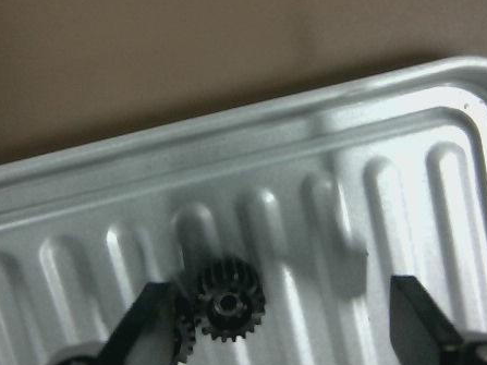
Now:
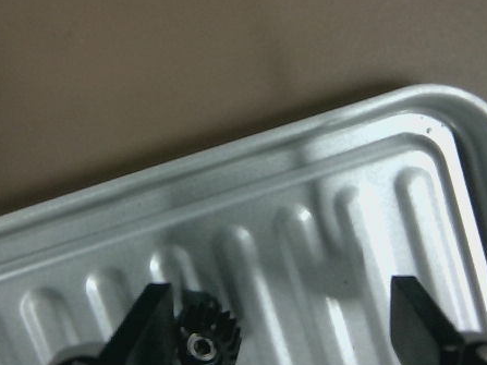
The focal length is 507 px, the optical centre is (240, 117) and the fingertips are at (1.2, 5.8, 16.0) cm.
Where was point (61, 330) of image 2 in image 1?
[79, 279]
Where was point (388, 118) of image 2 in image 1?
[425, 89]
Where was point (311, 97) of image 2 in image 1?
[347, 63]
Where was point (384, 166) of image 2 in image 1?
[417, 138]
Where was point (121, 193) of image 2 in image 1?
[148, 146]
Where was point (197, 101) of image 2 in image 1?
[230, 59]
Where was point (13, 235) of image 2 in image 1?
[36, 181]
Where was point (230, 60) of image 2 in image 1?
[265, 20]
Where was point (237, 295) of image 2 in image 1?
[259, 256]
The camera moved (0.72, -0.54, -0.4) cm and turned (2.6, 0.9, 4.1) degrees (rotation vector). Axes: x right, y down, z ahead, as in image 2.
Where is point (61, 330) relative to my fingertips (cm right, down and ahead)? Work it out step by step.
Match in image 1: (79, 279)
Lens distortion: small
Corrected for the turn = (79, 279) rotated by (-2.6, -0.9, -4.1) degrees = (81, 317)
Shift in x = 81 - 61 = 20 px
Pixels from centre = 81 - 240 = -159 px
Depth = (focal length · move right - pixels from centre · move ahead) / shift = (507 · 0.72 - (-159) · (-0.4)) / 20 = (365.04 - 63.6) / 20 = 301.44 / 20 = 15.1 cm
Right of the camera = (x - centre x) · depth / focal length = (61 - 240) · 15.1 / 507 = -5.3 cm
Down from the camera = (y - centre y) · depth / focal length = (330 - 117) · 15.1 / 507 = 6.3 cm
From the fingertips = (right, down, depth) - fingertips = (-5.3, 6.3, 15.1) - (1.2, 5.8, 16.0) = (-6.5, 0.5, -0.9) cm
Would closing now pinch that exact spot? no
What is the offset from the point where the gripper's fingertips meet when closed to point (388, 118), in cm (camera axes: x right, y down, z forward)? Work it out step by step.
Match in image 1: (425, 89)
Lens distortion: small
Corrected for the turn = (425, 89) rotated by (-2.6, -0.9, -4.1) degrees = (414, 99)
Shift in x = 414 - 388 = 26 px
Pixels from centre = 414 - 240 = 174 px
Depth = (focal length · move right - pixels from centre · move ahead) / shift = (507 · 0.72 - 174 · (-0.4)) / 26 = (365.04 - (-69.6)) / 26 = 434.64 / 26 = 16.7 cm
Right of the camera = (x - centre x) · depth / focal length = (388 - 240) · 16.7 / 507 = 4.9 cm
Down from the camera = (y - centre y) · depth / focal length = (118 - 117) · 16.7 / 507 = 0.0 cm
From the fingertips = (right, down, depth) - fingertips = (4.9, 0.0, 16.7) - (1.2, 5.8, 16.0) = (3.7, -5.8, 0.7) cm
Would closing now pinch that exact spot? no
